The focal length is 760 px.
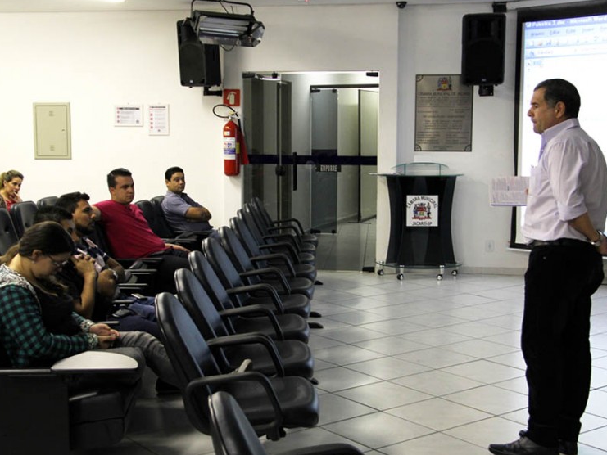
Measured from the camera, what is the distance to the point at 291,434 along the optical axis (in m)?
3.57

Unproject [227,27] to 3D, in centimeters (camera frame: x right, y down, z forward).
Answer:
(-66, -173, 658)

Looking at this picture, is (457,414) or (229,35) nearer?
(457,414)

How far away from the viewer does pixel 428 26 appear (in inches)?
313

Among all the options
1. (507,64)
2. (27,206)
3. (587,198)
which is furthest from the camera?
(507,64)

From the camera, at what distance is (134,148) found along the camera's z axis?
8.19 meters

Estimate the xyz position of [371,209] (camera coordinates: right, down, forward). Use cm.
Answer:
(85, -22, 954)

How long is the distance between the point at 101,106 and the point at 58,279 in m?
4.91

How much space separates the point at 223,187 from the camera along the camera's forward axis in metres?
8.18

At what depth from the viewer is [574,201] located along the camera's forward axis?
3.14 metres

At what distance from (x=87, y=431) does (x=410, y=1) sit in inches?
242

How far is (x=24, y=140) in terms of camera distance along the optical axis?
8.25 meters

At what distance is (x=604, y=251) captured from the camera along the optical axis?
10.6 ft

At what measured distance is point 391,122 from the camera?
797 cm

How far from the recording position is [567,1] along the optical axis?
749 cm

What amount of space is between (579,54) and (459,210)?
1902 mm

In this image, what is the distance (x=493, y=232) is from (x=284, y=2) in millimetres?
3214

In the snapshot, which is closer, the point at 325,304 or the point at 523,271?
the point at 325,304

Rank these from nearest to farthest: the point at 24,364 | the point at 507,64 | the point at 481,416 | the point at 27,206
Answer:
the point at 24,364
the point at 481,416
the point at 27,206
the point at 507,64

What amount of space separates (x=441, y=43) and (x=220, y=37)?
252cm

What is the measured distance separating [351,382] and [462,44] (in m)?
4.51

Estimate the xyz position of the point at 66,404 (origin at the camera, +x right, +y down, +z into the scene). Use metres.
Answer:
(-0.84, 0.63, 2.68)
